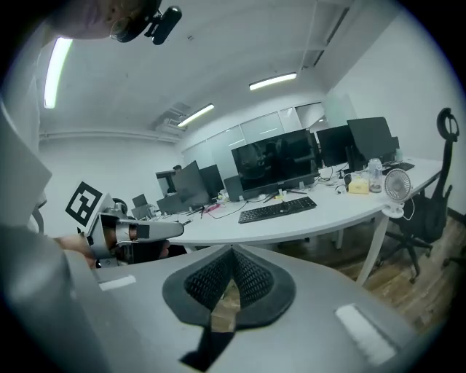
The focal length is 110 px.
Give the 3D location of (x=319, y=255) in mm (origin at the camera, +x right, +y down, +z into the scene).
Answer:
(934, 709, 891)

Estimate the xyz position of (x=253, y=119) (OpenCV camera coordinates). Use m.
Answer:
(0.618, -2.155, 3.017)

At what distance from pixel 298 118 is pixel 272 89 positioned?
1243 mm

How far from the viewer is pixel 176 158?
3974 mm

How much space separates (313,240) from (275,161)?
3.762 ft

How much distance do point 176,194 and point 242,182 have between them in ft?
2.998

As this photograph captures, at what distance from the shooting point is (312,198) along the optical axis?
61.8cm

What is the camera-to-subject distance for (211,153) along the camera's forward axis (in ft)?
11.809

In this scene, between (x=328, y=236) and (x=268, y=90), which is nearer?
(x=328, y=236)

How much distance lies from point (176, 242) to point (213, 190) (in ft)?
3.029

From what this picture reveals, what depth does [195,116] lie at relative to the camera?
2.685 m

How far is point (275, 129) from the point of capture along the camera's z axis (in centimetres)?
293.7

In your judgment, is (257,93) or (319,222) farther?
(257,93)

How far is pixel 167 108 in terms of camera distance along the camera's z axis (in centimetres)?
251.2

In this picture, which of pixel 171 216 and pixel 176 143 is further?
pixel 176 143

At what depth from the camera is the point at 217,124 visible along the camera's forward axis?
3327 millimetres

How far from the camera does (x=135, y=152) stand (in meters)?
2.494
